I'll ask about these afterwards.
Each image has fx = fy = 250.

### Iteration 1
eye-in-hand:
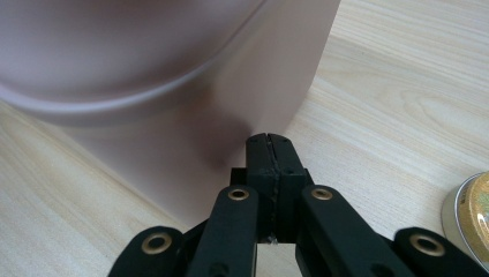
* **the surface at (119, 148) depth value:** 0.083 metres

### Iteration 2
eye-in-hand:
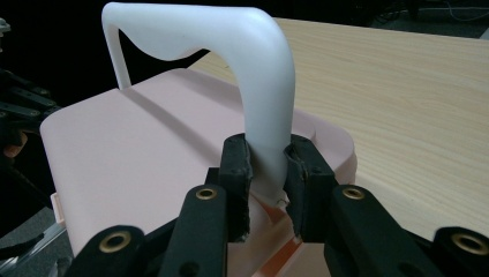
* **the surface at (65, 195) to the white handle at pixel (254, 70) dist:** 0.122 metres
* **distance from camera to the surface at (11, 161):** 0.293 metres
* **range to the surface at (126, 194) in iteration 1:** 0.161 metres
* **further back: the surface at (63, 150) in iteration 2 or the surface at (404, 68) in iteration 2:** the surface at (404, 68) in iteration 2
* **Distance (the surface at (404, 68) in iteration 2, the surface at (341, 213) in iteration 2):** 0.418 metres
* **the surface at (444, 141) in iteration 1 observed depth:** 0.181 metres
